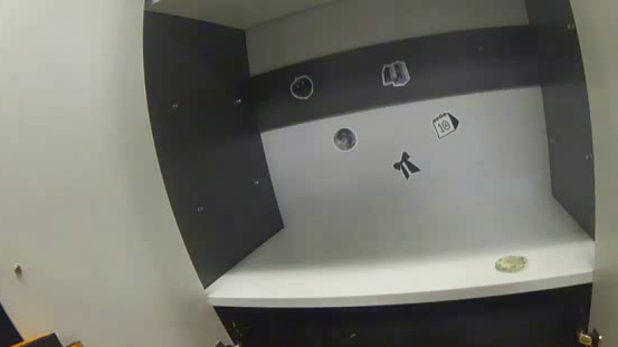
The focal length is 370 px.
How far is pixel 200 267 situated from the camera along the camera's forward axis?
0.457 meters

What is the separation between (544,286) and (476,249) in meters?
0.115

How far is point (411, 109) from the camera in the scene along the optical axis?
55.2cm

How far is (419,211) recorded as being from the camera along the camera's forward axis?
57.3cm

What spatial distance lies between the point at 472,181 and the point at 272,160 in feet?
1.201

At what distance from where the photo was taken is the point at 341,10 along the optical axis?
572 millimetres

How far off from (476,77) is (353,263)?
1.215 feet

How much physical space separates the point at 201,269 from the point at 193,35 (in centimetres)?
39.5

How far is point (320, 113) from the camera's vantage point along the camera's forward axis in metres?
0.621

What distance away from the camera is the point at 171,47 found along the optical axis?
471mm

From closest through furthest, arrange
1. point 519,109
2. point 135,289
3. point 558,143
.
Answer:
point 135,289 < point 558,143 < point 519,109

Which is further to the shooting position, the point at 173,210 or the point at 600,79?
the point at 173,210

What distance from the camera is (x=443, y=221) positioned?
0.496m

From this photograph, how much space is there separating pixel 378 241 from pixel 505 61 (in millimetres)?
373

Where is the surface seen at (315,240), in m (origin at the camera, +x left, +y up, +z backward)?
(-0.008, -0.121, -0.566)

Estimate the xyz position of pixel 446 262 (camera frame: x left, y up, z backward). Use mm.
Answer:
(-150, -114, -363)

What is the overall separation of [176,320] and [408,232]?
1.139 ft

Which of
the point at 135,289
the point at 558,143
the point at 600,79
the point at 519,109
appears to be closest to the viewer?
the point at 600,79

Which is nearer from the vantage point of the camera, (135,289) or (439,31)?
(135,289)

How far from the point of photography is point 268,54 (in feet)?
2.109

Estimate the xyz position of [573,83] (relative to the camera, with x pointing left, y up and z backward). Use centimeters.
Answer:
(-26.4, 12.0, -28.8)

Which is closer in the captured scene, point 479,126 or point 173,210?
point 173,210

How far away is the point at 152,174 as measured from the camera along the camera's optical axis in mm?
414
